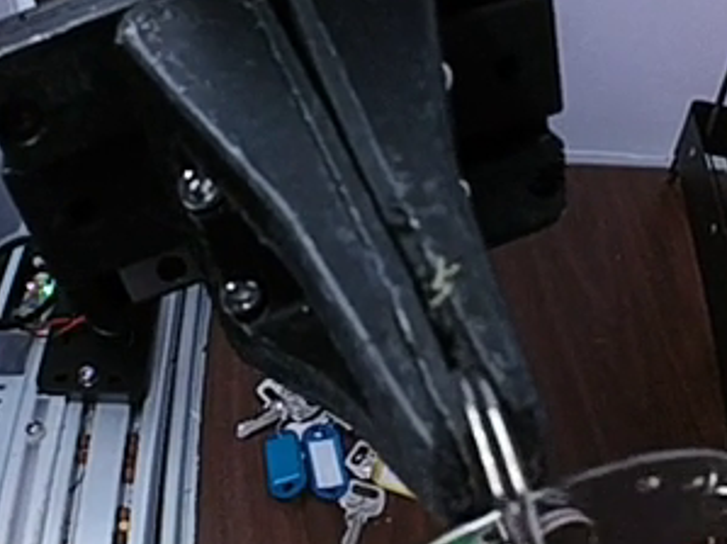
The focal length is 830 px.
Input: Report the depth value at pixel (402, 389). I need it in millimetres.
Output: Somewhere near 82 mm.
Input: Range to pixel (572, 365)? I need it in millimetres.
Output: Roughly 521 mm.
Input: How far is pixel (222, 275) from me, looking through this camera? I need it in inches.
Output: Somewhere near 5.2 in.
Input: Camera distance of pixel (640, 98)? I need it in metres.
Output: 0.708 m from the camera.
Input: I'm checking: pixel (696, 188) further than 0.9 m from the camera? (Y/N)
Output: N
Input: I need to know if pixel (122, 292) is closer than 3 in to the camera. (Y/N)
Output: N
